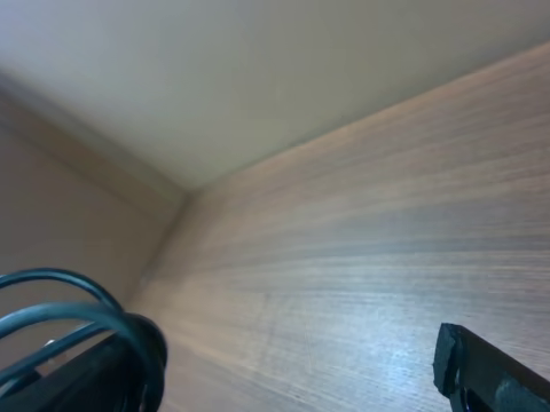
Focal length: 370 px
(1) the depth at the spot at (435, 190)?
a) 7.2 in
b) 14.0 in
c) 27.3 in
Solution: b
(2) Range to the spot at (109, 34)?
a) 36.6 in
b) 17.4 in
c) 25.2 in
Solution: c
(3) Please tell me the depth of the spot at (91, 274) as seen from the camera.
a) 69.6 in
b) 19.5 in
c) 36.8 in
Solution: c
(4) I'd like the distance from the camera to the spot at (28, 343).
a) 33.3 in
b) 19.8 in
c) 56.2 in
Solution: a
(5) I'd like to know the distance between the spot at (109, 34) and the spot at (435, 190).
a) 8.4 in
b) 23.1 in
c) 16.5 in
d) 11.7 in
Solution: b
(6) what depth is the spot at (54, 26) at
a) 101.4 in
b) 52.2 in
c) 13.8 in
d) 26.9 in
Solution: d
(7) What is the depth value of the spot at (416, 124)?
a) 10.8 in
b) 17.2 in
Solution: b
